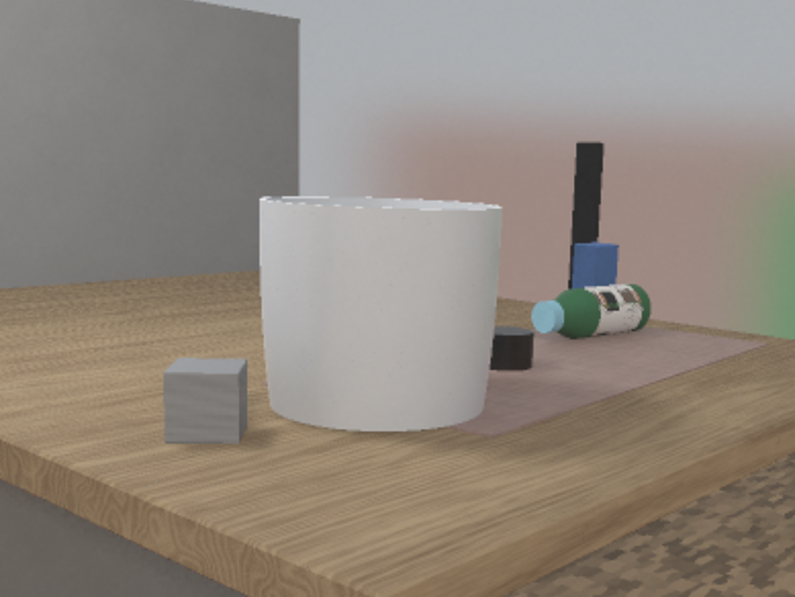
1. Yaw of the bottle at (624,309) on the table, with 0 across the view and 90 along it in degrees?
39
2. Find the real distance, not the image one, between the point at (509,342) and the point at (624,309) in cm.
22
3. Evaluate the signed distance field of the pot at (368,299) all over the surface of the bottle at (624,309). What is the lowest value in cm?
22
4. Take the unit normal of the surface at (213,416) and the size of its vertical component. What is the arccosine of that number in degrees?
90
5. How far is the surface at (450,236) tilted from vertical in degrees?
0
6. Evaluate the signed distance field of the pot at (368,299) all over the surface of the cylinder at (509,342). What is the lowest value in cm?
8
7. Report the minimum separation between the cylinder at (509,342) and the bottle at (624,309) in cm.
9
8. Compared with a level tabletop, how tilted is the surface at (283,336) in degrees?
86
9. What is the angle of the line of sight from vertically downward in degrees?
82
